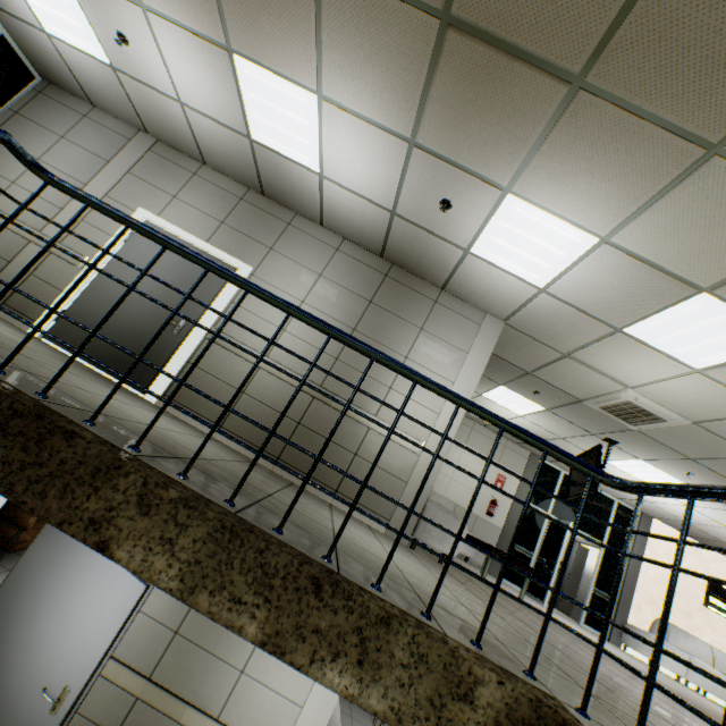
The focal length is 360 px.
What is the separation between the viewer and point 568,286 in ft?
13.3

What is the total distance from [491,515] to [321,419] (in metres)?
6.70

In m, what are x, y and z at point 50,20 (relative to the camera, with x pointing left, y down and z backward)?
(3.78, -4.14, -4.39)

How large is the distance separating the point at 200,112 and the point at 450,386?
474cm

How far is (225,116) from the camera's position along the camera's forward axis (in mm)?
4355

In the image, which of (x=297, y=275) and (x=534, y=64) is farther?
(x=297, y=275)

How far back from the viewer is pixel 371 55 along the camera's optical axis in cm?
293

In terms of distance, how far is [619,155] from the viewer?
2.69 meters

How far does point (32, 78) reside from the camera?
18.1 feet

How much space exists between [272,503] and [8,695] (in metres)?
3.65

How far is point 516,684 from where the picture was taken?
134 centimetres

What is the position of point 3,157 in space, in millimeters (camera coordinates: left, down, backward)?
(5142, -2949, -5199)

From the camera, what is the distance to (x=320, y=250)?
5297 mm

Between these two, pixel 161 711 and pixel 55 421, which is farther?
pixel 161 711

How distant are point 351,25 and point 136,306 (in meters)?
3.97

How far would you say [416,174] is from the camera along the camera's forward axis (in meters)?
3.73

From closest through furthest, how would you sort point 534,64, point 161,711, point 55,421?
point 55,421 → point 534,64 → point 161,711

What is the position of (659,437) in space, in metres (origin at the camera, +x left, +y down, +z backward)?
(-4.84, 1.21, -5.93)

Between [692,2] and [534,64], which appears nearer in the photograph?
[692,2]

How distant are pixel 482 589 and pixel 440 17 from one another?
5.40 metres

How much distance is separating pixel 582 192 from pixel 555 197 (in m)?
0.22

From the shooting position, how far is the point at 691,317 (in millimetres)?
3613

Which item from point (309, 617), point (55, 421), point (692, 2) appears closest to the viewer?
point (309, 617)
